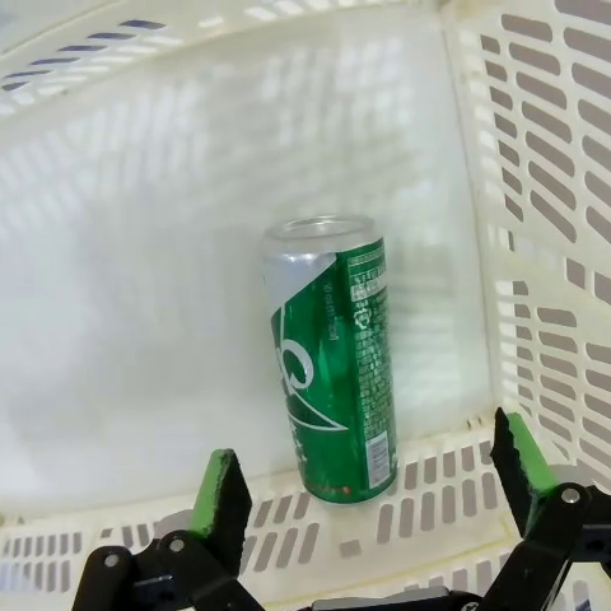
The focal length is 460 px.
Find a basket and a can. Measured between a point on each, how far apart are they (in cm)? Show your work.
Basket: pixel (122, 143), depth: about 18.2 cm
Can: pixel (326, 267), depth: about 17.7 cm
Difference across the image: about 11.3 cm
Depth difference = 18.2 - 17.7 = 0.5 cm
Straight-line distance = sqrt(difference across the image^2 + depth difference^2) = sqrt(11.3^2 + 0.5^2) = 11.3 cm
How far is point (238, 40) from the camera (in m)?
0.17
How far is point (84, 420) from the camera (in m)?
0.23
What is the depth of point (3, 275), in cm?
19.4
